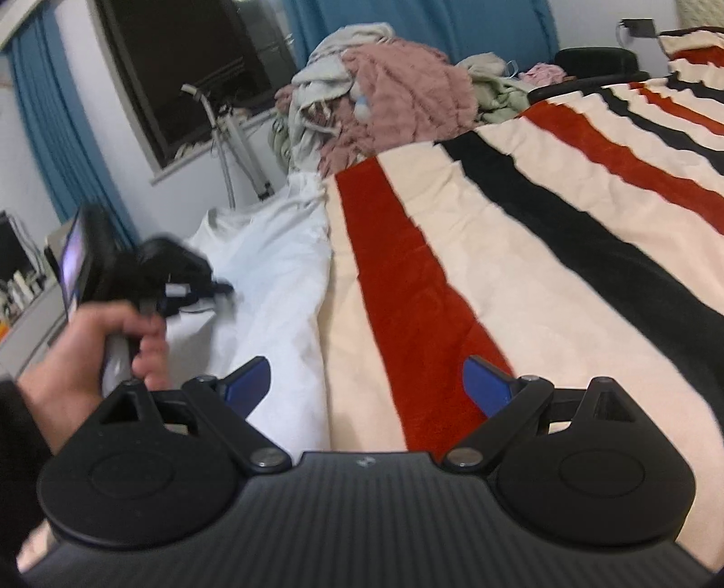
Prompt: I'm wondering how far the spot at [380, 407] is from the spot at [481, 118]. (in cm) No need to be exact.
Response: 120 centimeters

Prompt: What's the distance to the spot at [185, 155] from the camera position, in cm? No need to be exact.
Response: 155 centimeters

Prompt: How far apart, point to point, are the spot at [559, 36] and the spot at [637, 300], in cm? No need to be exact.
Response: 202 centimeters

